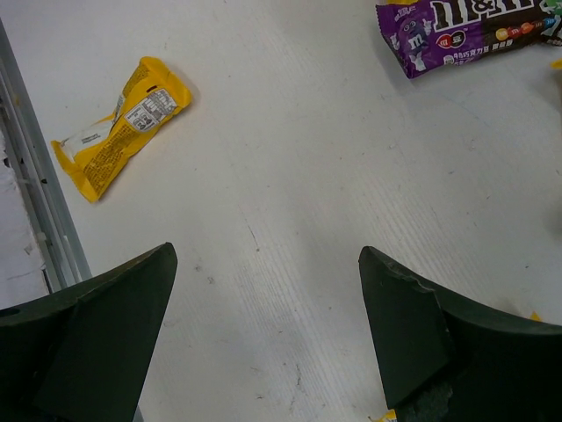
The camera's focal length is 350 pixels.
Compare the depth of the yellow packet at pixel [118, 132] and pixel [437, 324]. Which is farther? the yellow packet at pixel [118, 132]
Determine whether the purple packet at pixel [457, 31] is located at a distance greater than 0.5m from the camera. no
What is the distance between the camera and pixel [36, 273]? about 0.324m
